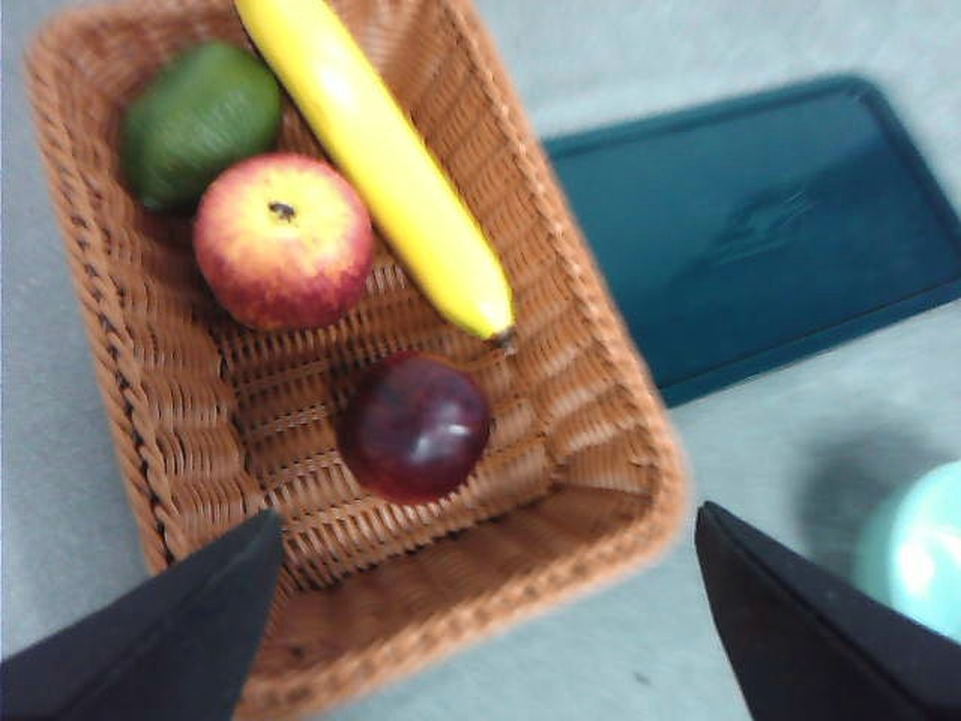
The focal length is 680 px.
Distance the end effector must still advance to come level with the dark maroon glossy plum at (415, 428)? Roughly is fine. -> 0.12 m
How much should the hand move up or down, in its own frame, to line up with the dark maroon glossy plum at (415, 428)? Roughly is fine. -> 0.04 m down
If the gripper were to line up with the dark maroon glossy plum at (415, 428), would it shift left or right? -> left
